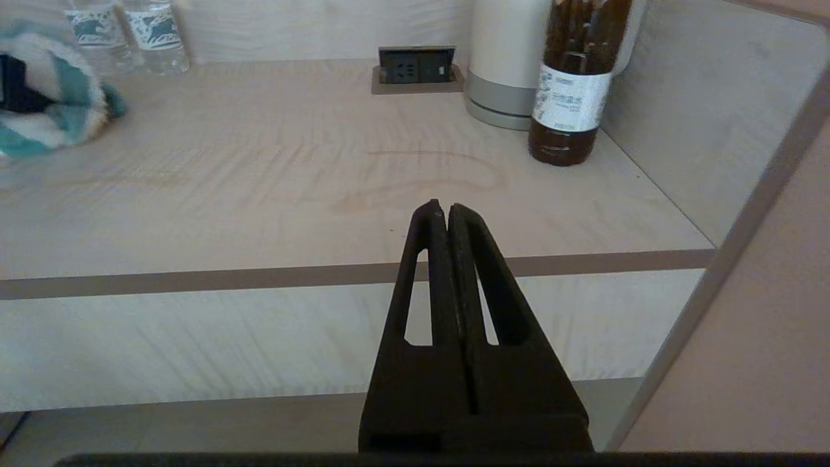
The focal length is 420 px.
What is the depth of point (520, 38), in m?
0.41
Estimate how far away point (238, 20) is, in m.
0.64
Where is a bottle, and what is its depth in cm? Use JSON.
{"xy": [586, 23], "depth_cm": 32.2}
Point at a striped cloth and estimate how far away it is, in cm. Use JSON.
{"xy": [61, 78], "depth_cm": 44.4}
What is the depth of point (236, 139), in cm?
46.2
